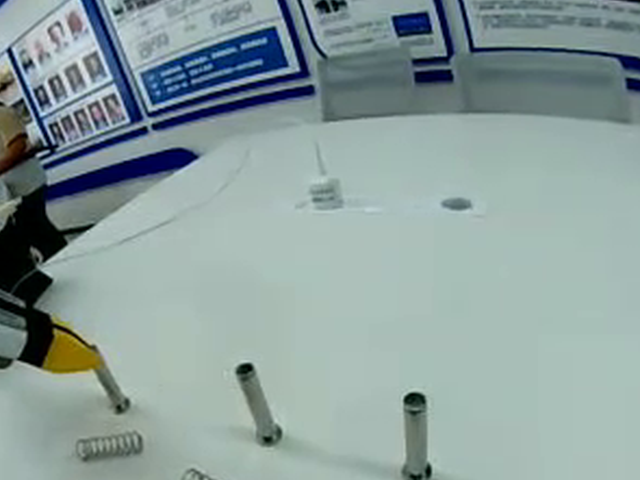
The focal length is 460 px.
Looking through the camera, point (306, 452) is about 253 millimeters away.
Looking through the camera, point (137, 1) is about 2411 millimeters away.
Looking through the camera, point (237, 192) is about 783 millimeters away.
